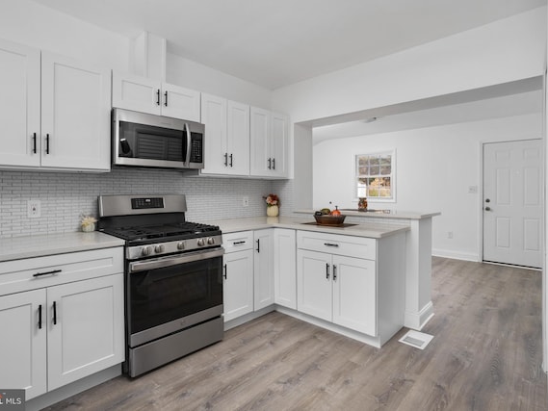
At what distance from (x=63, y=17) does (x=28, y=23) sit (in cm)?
25

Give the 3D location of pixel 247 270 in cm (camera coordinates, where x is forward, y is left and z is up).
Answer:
(286, 25, -60)

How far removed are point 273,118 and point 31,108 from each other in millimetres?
2283

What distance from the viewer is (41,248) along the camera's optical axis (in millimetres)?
1694

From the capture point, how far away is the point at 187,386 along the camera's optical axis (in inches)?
77.2

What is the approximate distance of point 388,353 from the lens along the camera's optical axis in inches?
94.7

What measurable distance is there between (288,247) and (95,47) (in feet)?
7.79

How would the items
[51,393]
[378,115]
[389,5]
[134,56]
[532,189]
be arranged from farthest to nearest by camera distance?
[532,189] → [378,115] → [134,56] → [389,5] → [51,393]

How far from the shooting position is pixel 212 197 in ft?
11.1

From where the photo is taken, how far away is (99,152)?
7.22 feet

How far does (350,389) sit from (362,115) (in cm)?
265

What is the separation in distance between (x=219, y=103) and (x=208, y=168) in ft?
2.11

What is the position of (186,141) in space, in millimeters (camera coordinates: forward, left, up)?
(2612, 742, 537)

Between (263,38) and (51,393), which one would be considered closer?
(51,393)

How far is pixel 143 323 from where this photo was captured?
2.06m

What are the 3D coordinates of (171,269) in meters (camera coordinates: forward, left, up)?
(2.18, 0.72, -0.45)

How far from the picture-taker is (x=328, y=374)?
83.4 inches

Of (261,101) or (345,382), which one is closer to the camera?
(345,382)

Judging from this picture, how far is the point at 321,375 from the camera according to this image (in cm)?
211

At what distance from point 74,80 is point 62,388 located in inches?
76.6

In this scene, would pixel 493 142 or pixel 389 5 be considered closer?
pixel 389 5

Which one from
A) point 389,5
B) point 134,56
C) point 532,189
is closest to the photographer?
point 389,5

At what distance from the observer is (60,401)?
71.5 inches
